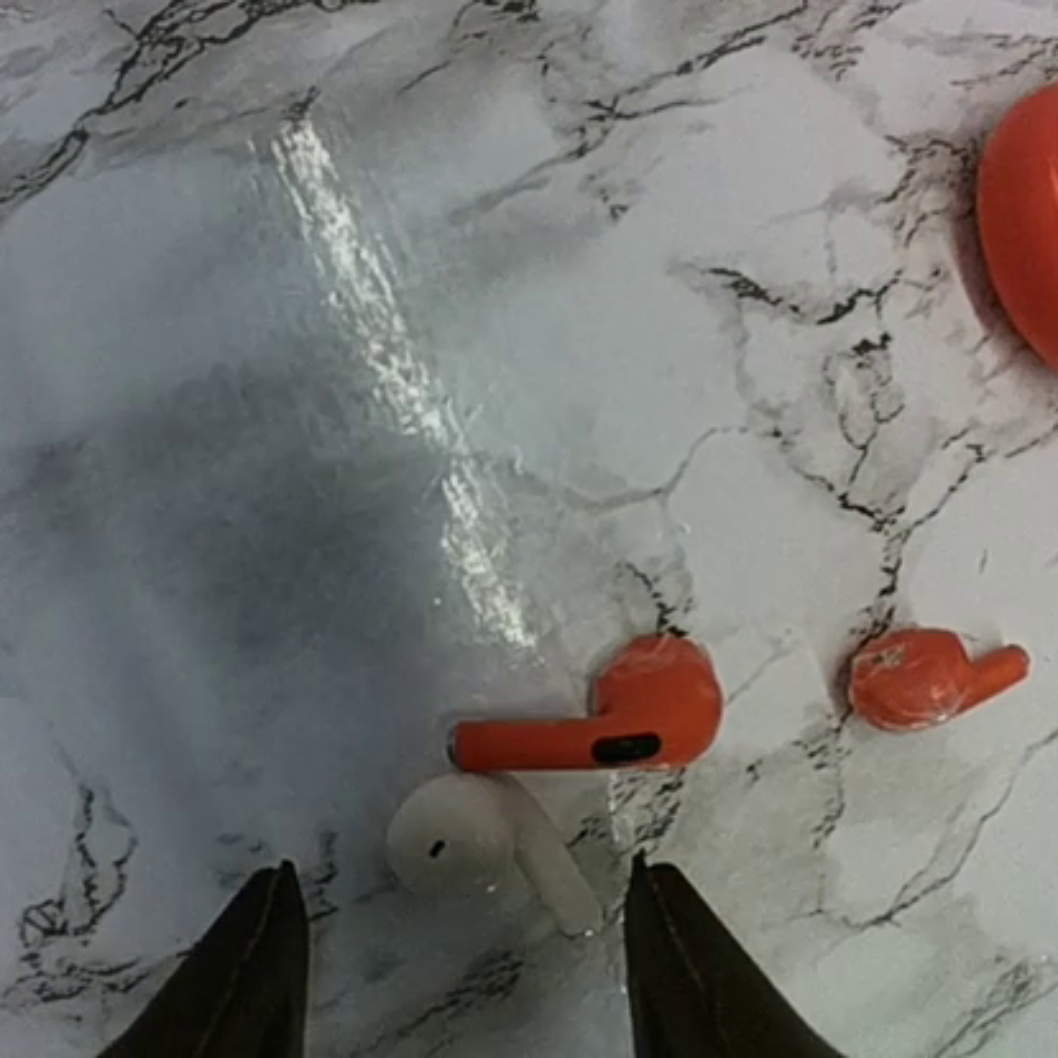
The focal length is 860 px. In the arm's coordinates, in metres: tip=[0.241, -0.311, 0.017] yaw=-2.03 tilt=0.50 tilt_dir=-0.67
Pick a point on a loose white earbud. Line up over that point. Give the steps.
Loose white earbud: at (481, 842)
Where the gripper would land: (460, 889)
Offset right in the image ≈ 0.002 m
Offset up in the image ≈ 0.007 m
Image right, in the arm's axes = (cos(yaw), sin(yaw)) = (cos(-2.03), sin(-2.03)) = (-0.443, -0.896)
Image up, in the arm's axes = (-sin(yaw), cos(yaw)) = (0.896, -0.443)
Move = offset right × image right + offset up × image up = 0.002 × (-0.443, -0.896) + 0.007 × (0.896, -0.443) = (0.005, -0.005) m
Goal = tip + move = (0.241, -0.311) + (0.005, -0.005) = (0.246, -0.316) m
Length of the move = √(0.005² + (-0.005)²) = 0.007 m
Lined up already (within 0.02 m)? 0.007 < 0.02, so yes
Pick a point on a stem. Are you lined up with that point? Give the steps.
Stem: at (609, 716)
Where the gripper would land: (460, 889)
Offset right in the image ≈ 0.017 m
Offset up in the image ≈ 0.023 m
Image right, in the arm's axes = (cos(yaw), sin(yaw)) = (cos(-2.03), sin(-2.03)) = (-0.443, -0.896)
Image up, in the arm's axes = (-sin(yaw), cos(yaw)) = (0.896, -0.443)
Move = offset right × image right + offset up × image up = 0.017 × (-0.443, -0.896) + 0.023 × (0.896, -0.443) = (0.013, -0.025) m
Goal = tip + move = (0.241, -0.311) + (0.013, -0.025) = (0.254, -0.336) m
Length of the move = √(0.013² + (-0.025)²) = 0.028 m
Lined up (within 0.02 m)? 0.028 ≥ 0.02, so no
